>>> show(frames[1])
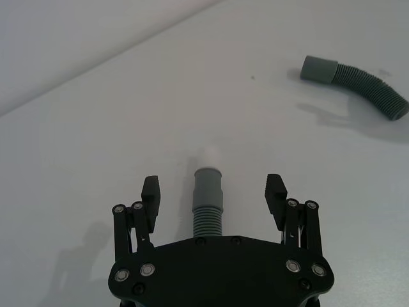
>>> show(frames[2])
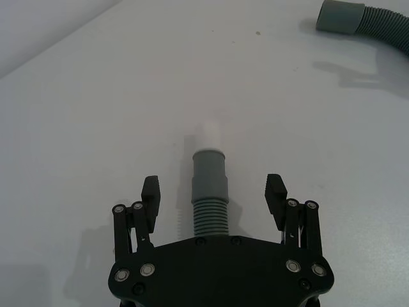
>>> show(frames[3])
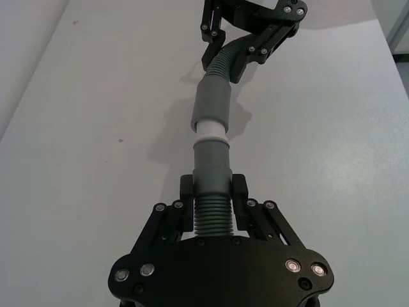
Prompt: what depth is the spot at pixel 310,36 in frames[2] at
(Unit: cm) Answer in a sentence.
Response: The distance from the camera to the spot at pixel 310,36 in frames[2] is 29.5 centimeters.

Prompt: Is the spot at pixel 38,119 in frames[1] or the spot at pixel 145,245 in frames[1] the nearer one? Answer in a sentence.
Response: Comparing how far the spot at pixel 38,119 in frames[1] and the spot at pixel 145,245 in frames[1] are from the camera, the nearer is the spot at pixel 145,245 in frames[1].

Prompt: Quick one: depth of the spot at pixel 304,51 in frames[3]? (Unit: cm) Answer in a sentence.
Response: The spot at pixel 304,51 in frames[3] sits 35.3 centimeters from the camera.

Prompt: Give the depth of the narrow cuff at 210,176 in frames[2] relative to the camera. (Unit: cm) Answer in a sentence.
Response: The scene depth at the narrow cuff at 210,176 in frames[2] is 17.1 centimeters.

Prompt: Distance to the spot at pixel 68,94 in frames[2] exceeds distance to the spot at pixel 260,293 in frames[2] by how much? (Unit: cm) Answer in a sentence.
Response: The spot at pixel 68,94 in frames[2] is farther from the camera than the spot at pixel 260,293 in frames[2] by 17.2 centimeters.

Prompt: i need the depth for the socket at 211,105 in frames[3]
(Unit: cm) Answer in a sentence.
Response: The distance between the camera and the socket at 211,105 in frames[3] comes out to 17.5 centimeters.

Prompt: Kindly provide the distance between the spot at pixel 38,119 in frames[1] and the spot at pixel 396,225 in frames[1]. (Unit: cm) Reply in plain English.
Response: Straight-line distance, the spot at pixel 38,119 in frames[1] to the spot at pixel 396,225 in frames[1]: 34.9 centimeters.

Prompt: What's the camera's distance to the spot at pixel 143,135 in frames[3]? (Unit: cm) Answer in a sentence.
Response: The spot at pixel 143,135 in frames[3] sits 27.6 centimeters from the camera.

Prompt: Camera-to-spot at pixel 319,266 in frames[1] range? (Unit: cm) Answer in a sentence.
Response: From the lens, the spot at pixel 319,266 in frames[1] is about 9.4 centimeters away.

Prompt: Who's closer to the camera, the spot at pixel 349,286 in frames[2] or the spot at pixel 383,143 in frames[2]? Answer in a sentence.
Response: The nearer to the camera, of the spot at pixel 349,286 in frames[2] and the spot at pixel 383,143 in frames[2], is the spot at pixel 349,286 in frames[2].

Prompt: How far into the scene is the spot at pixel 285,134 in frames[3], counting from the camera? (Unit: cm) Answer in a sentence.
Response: The depth of the spot at pixel 285,134 in frames[3] is 27.8 centimeters.

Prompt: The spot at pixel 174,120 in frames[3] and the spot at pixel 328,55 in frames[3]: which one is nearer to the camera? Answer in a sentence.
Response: Between the spot at pixel 174,120 in frames[3] and the spot at pixel 328,55 in frames[3], the one that comes first in depth is the spot at pixel 174,120 in frames[3].

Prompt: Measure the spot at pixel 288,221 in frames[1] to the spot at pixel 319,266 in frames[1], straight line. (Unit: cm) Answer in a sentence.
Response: The spot at pixel 319,266 in frames[1] lies at a distance from the spot at pixel 288,221 in frames[1] of about 3.7 centimeters.

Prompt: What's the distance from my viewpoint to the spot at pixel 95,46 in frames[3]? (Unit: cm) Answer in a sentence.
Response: The distance between the camera and the spot at pixel 95,46 in frames[3] comes out to 37.5 centimeters.

